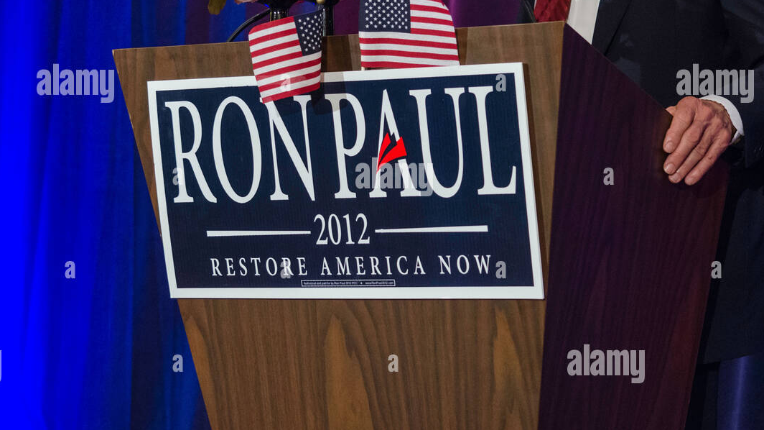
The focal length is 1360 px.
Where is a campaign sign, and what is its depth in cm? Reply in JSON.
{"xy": [350, 187], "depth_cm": 197.7}
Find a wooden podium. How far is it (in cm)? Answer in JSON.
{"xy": [478, 344], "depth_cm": 196.7}
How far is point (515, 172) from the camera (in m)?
1.89
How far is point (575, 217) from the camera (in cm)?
193.4
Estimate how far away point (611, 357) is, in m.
2.00
